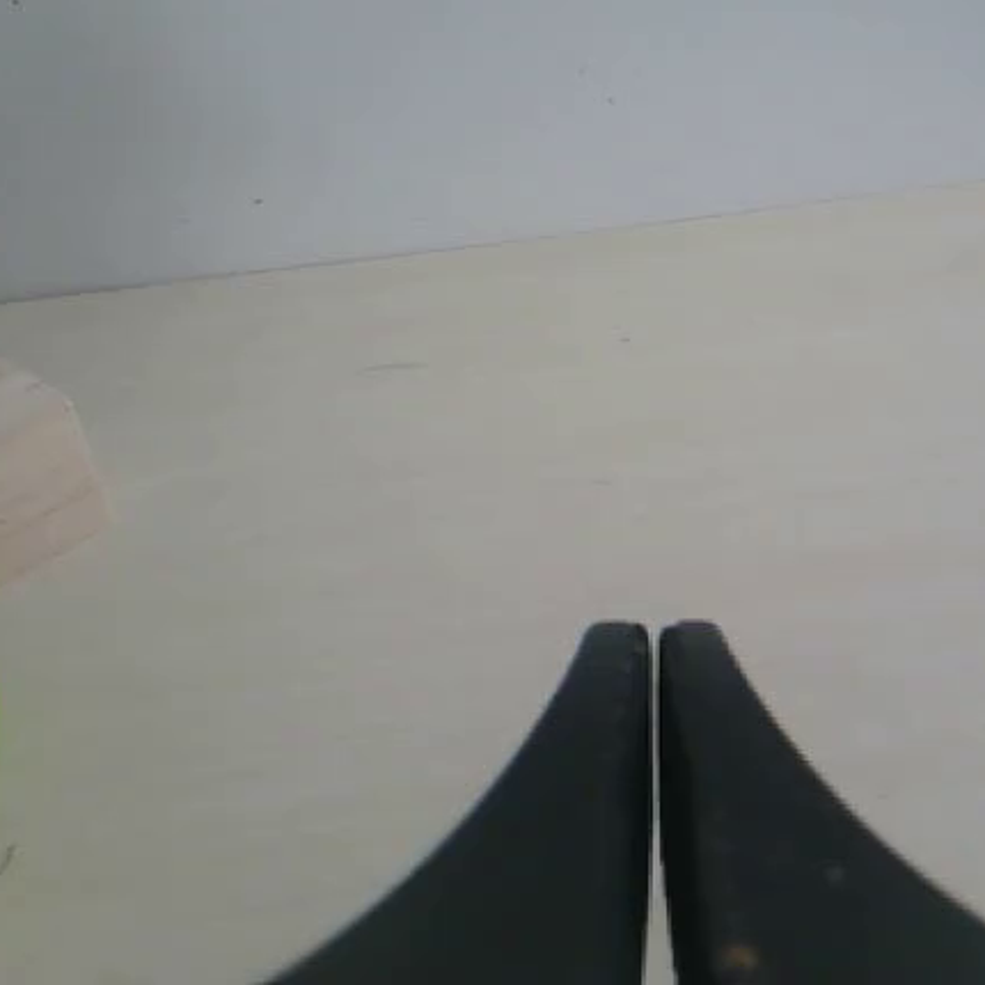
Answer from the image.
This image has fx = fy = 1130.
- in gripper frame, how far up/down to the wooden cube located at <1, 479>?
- down by 10.7 cm
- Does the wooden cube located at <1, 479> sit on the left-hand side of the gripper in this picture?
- yep
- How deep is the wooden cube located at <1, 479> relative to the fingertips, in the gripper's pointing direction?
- about 29.0 cm
